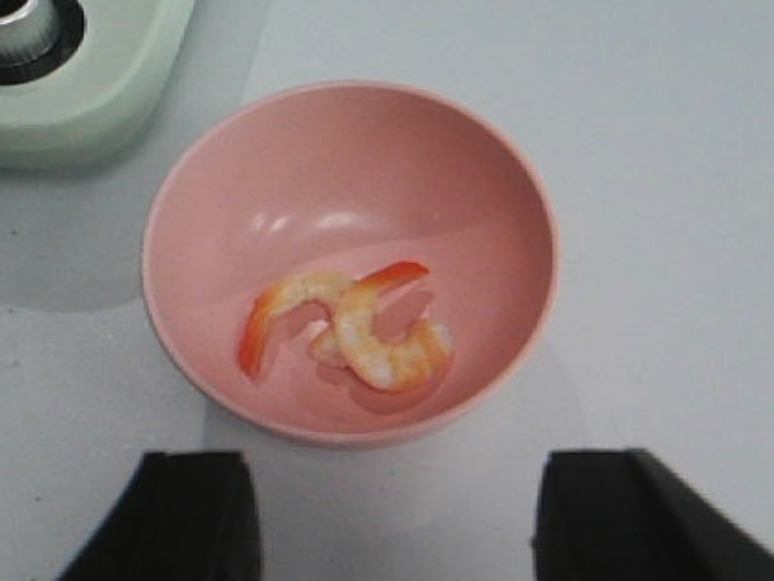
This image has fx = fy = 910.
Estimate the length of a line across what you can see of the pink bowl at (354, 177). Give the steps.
True size ≈ 13.0 cm
Edges: (144, 264), (555, 264)
Size in the image = 555 - 144 = 411 px
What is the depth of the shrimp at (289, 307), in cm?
33.4
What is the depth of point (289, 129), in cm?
32.7
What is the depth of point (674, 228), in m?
0.364
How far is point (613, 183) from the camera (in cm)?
37.5
